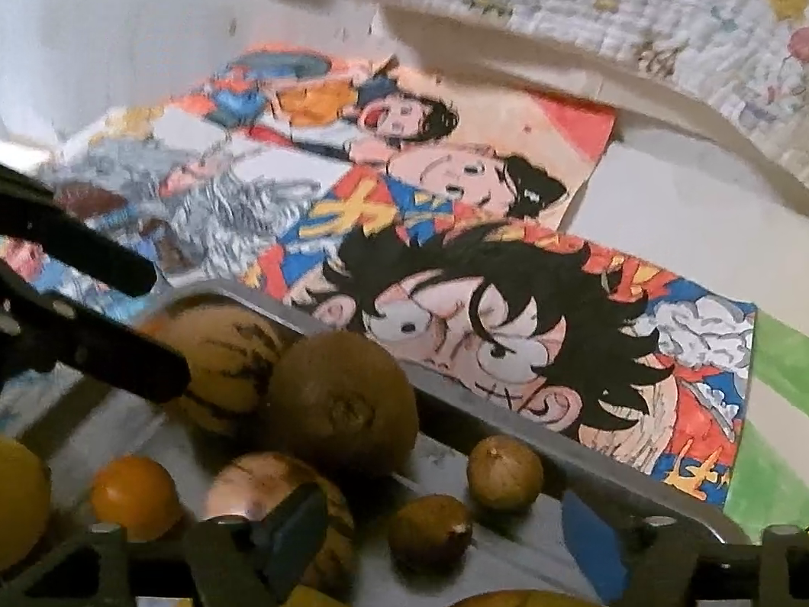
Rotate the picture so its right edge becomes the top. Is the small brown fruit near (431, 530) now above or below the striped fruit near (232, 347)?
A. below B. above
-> B.
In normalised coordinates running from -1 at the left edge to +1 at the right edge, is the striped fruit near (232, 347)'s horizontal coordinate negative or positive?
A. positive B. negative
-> B.
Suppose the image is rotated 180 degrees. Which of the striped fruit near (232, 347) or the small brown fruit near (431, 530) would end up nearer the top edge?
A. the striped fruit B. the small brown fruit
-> B.
